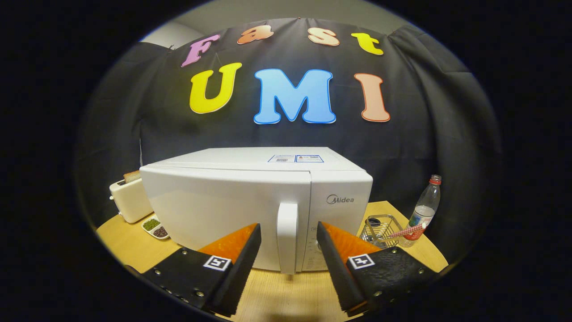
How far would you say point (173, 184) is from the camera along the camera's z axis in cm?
15.2

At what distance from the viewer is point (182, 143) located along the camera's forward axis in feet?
1.96

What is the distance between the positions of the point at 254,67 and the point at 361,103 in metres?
0.53

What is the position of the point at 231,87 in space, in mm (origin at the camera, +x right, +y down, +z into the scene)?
(-276, -425, 549)

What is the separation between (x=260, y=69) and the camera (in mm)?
525

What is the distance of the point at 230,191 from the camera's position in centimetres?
14.7

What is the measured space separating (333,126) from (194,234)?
1.967ft

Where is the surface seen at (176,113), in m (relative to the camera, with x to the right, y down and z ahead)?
(-0.612, -0.328, 0.561)

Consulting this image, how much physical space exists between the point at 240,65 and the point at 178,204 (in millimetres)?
735

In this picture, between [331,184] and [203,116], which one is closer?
[331,184]

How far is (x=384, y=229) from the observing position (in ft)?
0.89

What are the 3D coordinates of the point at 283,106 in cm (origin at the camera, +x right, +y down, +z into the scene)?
(-2.8, -28.6, 55.6)

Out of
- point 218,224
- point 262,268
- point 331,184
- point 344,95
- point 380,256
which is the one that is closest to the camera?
point 380,256

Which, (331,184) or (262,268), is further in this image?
(262,268)

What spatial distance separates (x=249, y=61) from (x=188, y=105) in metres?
0.40

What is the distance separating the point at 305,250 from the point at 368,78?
0.76m

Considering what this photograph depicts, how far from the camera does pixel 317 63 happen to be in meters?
0.50

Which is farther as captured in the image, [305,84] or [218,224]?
[305,84]

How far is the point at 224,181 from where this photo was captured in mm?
144

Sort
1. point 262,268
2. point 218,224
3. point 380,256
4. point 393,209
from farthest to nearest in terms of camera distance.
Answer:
point 393,209 > point 262,268 > point 218,224 > point 380,256

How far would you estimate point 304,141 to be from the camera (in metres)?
0.58

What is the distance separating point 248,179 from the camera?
0.14 m

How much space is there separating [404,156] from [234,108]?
31.94 inches
